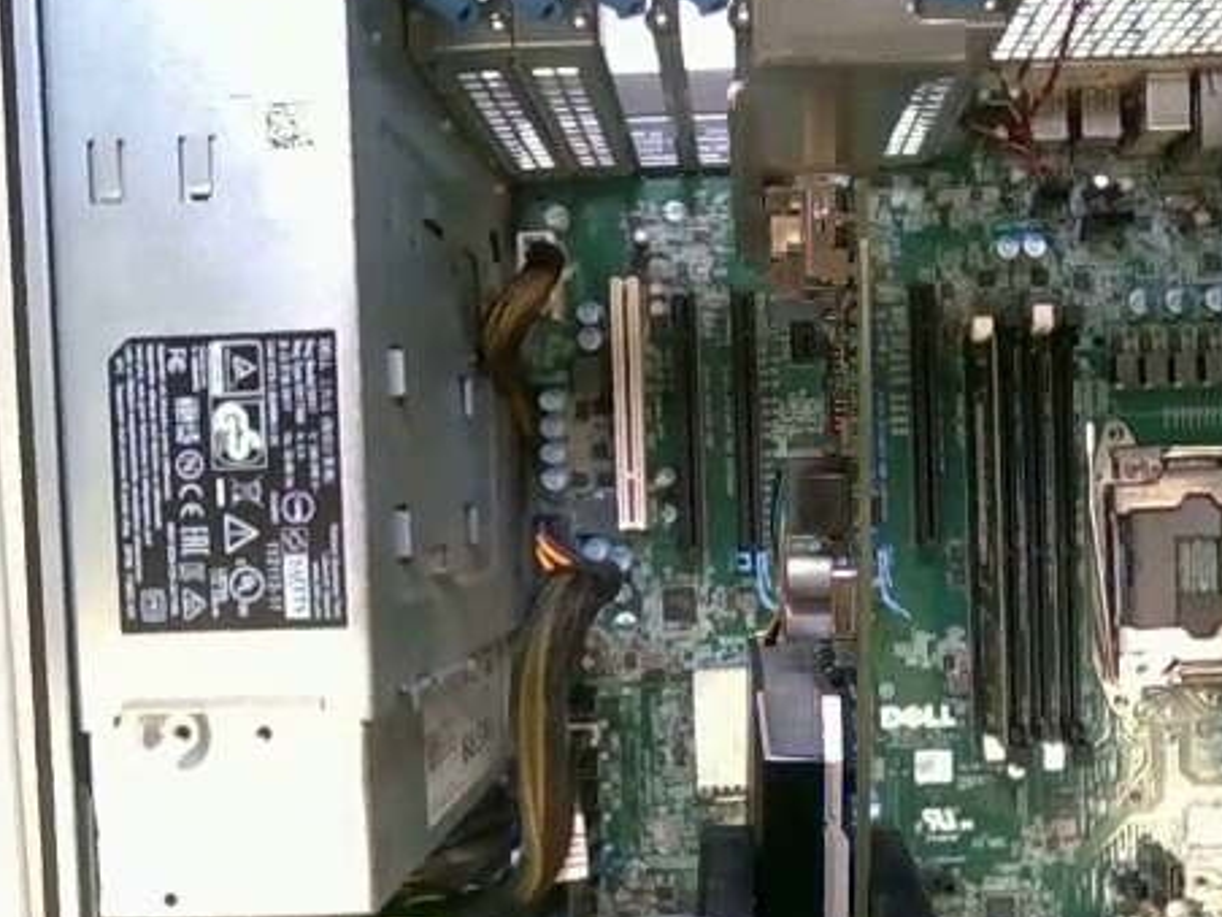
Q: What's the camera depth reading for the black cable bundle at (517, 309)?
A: approx. 0.307 metres
